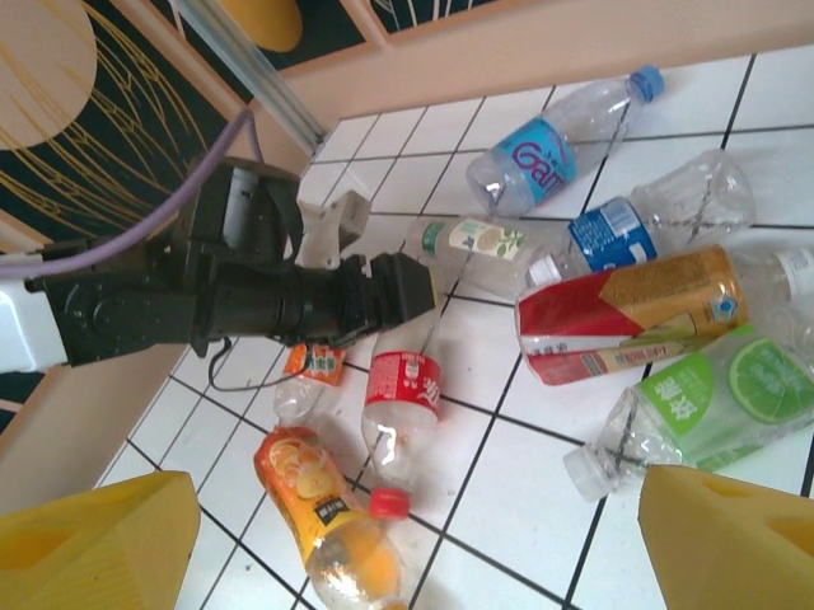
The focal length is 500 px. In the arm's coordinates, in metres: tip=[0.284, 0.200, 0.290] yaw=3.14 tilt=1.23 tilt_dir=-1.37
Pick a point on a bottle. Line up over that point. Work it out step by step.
Bottle: pixel (564, 142)
Spot straight below the gripper: below the picture
Error right in the picture ≈ 0.044 m
Error up in the picture ≈ 0.373 m
Picture right, in the arm's axes = (cos(yaw), sin(yaw)) = (cos(3.14), sin(3.14)) = (-1.000, 0.002)
Picture up, in the arm's axes = (-sin(yaw), cos(yaw)) = (-0.002, -1.000)
Move = error right × picture right + error up × picture up = 0.044 × (-1.000, 0.002) + 0.373 × (-0.002, -1.000) = (-0.045, -0.373) m
Target = tip + move = (0.284, 0.200) + (-0.045, -0.373) = (0.239, -0.173) m
Distance to move = √((-0.045)² + (-0.373)²) = 0.376 m
Lined up already (within 0.02 m)? 0.376 ≥ 0.02, so no
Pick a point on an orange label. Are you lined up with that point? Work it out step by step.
Orange label: pixel (300, 477)
Spot straight below the gripper: below the picture
Error right in the picture ≈ -0.231 m
Error up in the picture ≈ 0.130 m
Picture right, in the arm's axes = (cos(yaw), sin(yaw)) = (cos(3.14), sin(3.14)) = (-1.000, 0.002)
Picture up, in the arm's axes = (-sin(yaw), cos(yaw)) = (-0.002, -1.000)
Move = error right × picture right + error up × picture up = -0.231 × (-1.000, 0.002) + 0.130 × (-0.002, -1.000) = (0.231, -0.130) m
Target = tip + move = (0.284, 0.200) + (0.231, -0.130) = (0.515, 0.070) m
Distance to move = √(0.231² + (-0.130)²) = 0.265 m
Lined up (within 0.02 m)? 0.265 ≥ 0.02, so no
